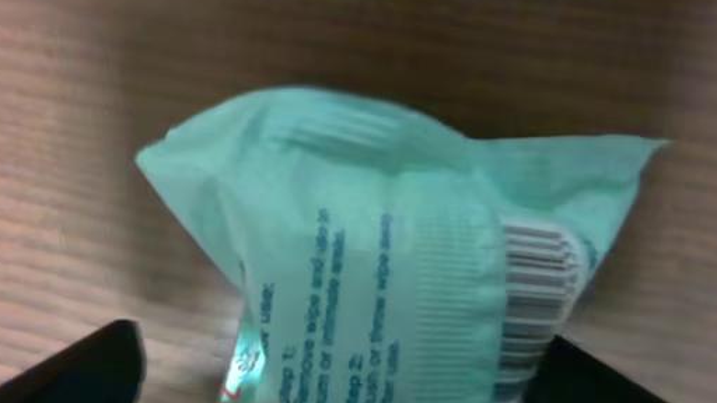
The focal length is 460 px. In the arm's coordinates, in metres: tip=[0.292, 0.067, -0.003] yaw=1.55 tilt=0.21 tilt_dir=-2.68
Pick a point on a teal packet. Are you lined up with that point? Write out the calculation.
Teal packet: pixel (405, 238)
Spot straight below the gripper: (330, 320)
Gap right in the picture ≈ 0.013 m
Gap up in the picture ≈ 0.035 m
Picture right, in the arm's axes = (cos(yaw), sin(yaw)) = (cos(1.55), sin(1.55)) = (0.021, 1.000)
Picture up, in the arm's axes = (-sin(yaw), cos(yaw)) = (-1.000, 0.021)
Move = gap right * picture right + gap up * picture up = 0.013 * (0.021, 1.000) + 0.035 * (-1.000, 0.021) = (-0.035, 0.014) m
Goal = tip + move = (0.292, 0.067) + (-0.035, 0.014) = (0.257, 0.081) m
Length of the move = sqrt((-0.035)^2 + 0.014^2) = 0.038 m
Lined up (within 0.02 m)? 0.038 >= 0.02, so no
